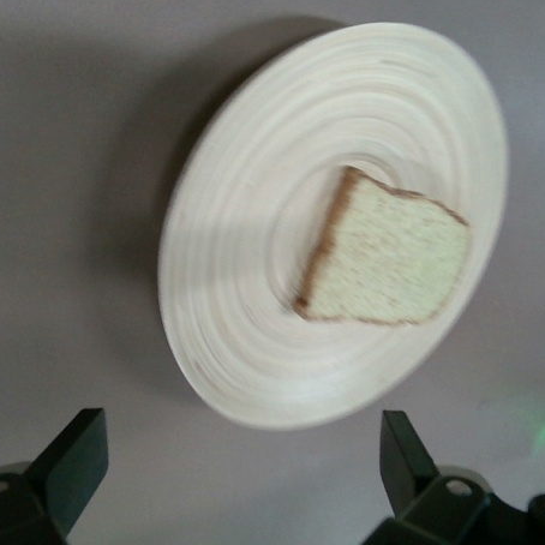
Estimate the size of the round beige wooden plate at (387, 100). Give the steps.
Actual size: about 29.8 cm
Opposite edges: (217, 410), (445, 38)
Size in the image = sqrt((445 - 217)^2 + (410 - 38)^2) = 436 px
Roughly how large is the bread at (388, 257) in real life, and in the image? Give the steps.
Actual size: about 11.0 cm
Opposite edges: (364, 321), (413, 192)
Size in the image = sqrt((413 - 364)^2 + (321 - 192)^2) = 138 px
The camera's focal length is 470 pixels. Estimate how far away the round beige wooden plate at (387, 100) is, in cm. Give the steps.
Depth = focal length * actual size / size in the image = 470 * 29.8 / 436 = 32.1 cm
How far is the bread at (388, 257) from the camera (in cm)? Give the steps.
Depth = focal length * actual size / size in the image = 470 * 11.0 / 138 = 37.5 cm
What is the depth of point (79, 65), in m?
0.236
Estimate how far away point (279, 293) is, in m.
0.354
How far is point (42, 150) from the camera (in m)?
0.242
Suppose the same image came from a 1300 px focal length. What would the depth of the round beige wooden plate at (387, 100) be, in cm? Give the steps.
Depth = focal length * actual size / size in the image = 1300 * 29.8 / 436 = 88.9 cm
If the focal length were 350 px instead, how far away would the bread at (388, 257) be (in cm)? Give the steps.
Depth = focal length * actual size / size in the image = 350 * 11.0 / 138 = 27.9 cm
